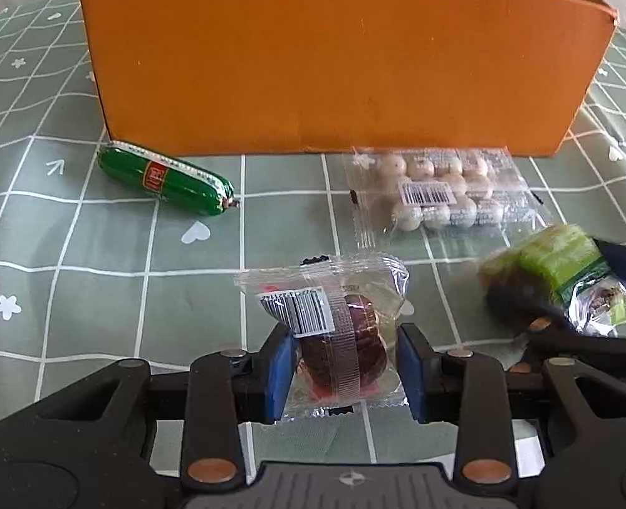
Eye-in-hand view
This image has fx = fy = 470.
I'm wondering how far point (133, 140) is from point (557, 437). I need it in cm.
roughly 25 centimeters
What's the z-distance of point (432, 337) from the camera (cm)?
roughly 20 centimeters
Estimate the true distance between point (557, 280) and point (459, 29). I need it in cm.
roughly 13 centimeters
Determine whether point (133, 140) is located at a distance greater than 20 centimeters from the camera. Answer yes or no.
yes
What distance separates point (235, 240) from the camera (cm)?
roughly 23 centimeters
